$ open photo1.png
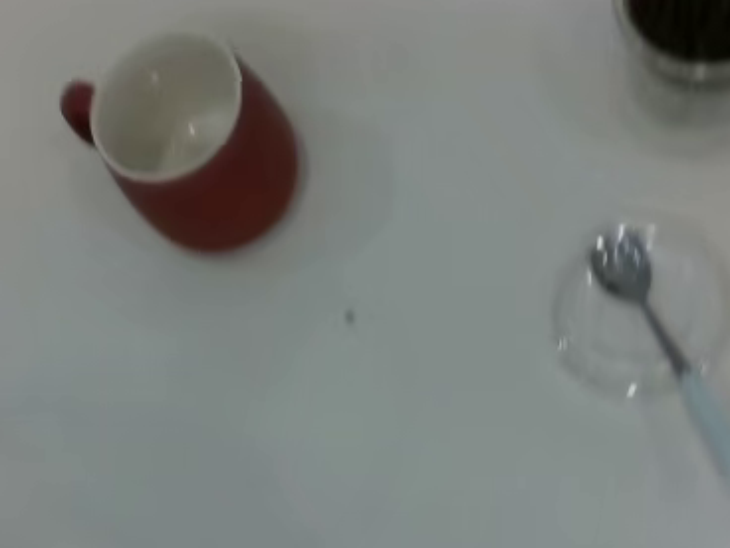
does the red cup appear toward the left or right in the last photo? left
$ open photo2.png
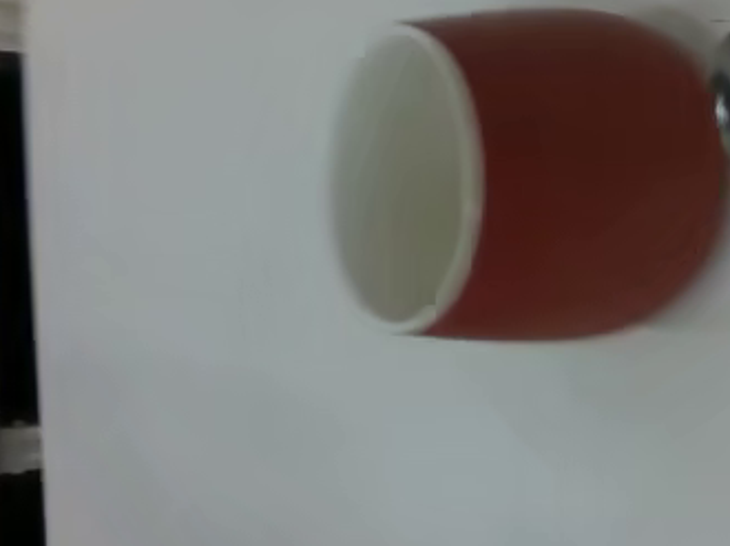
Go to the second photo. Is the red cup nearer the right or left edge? right
